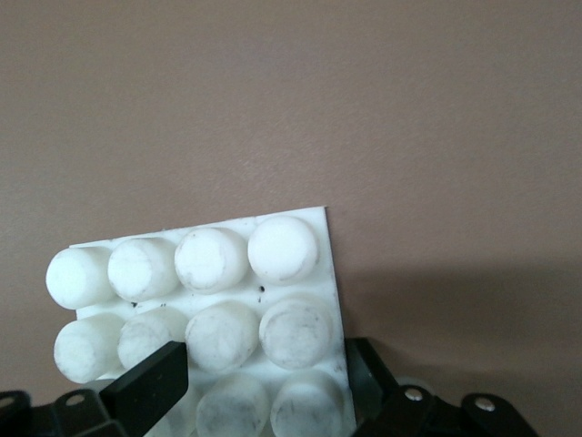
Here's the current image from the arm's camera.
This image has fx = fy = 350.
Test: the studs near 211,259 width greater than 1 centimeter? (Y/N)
Y.

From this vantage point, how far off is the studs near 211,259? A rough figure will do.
Roughly 14 centimeters.

